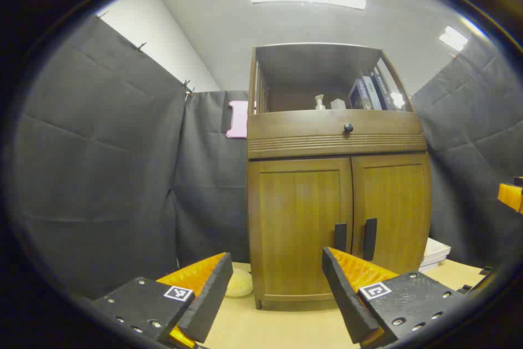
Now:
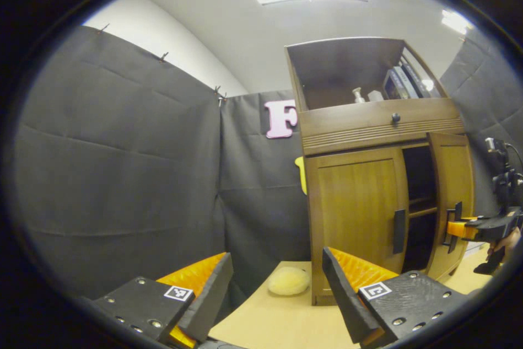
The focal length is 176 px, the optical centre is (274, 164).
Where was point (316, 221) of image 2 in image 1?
[254, 225]
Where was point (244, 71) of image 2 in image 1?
[219, 67]
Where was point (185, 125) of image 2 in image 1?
[147, 117]
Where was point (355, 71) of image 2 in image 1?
[323, 77]
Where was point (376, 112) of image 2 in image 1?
[331, 121]
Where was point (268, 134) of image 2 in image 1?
[228, 133]
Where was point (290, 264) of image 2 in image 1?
[236, 265]
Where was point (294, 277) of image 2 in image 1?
[239, 279]
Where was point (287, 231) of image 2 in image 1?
[236, 231]
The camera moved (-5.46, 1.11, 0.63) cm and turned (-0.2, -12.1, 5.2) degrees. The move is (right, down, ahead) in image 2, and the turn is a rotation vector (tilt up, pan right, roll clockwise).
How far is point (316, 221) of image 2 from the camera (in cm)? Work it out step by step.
Match in image 1: (254, 225)
Lens distortion: too large to triangulate
Estimated depth ≈ 45.0 cm
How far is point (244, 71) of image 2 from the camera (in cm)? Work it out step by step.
Match in image 1: (219, 67)
Lens distortion: too large to triangulate
Estimated depth ≈ 277.4 cm
